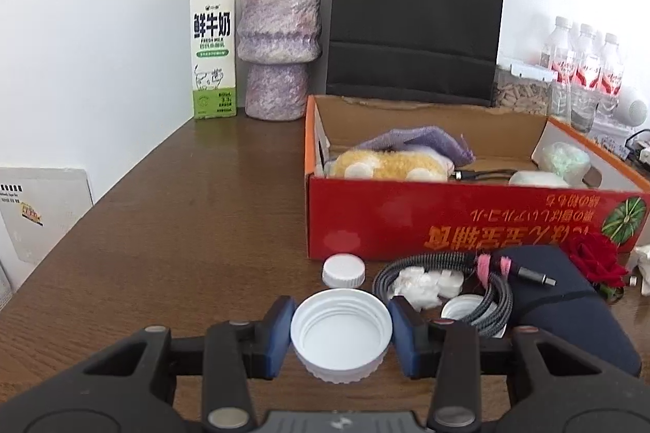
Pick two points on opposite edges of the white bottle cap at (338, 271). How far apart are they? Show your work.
Real size: about 2.9 cm
Edges: (322, 271), (364, 271)
Size in the image = 364 - 322 = 42 px
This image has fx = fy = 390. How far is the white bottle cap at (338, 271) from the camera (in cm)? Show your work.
Distance = focal length * real size / size in the image = 390 * 2.9 / 42 = 26.9 cm
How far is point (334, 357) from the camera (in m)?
0.124
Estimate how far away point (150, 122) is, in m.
0.704
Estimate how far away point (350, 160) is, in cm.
31.6
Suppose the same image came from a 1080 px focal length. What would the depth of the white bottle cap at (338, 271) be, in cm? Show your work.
Distance = focal length * real size / size in the image = 1080 * 2.9 / 42 = 74.6 cm
